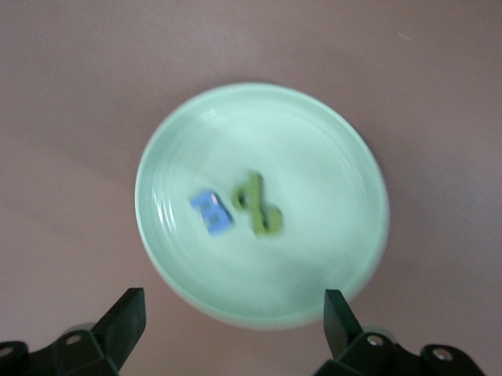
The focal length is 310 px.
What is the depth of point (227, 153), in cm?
24.9
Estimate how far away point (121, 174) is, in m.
0.28
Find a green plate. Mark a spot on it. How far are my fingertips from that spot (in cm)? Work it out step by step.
Where the fingertips would meet: pixel (234, 306), depth ≈ 16.4 cm
Green plate: pixel (259, 281), depth ≈ 27.3 cm
Ahead = object depth − fingertip depth = 27.3 − 16.4 = 10.9 cm
Right of the fingertips ≈ 1.5 cm
Down from the fingertips ≈ 1.9 cm
Total distance = √(ahead² + right² + down²) = √(10.9² + 1.5² + 1.9²) = 11.2 cm
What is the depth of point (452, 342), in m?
0.27
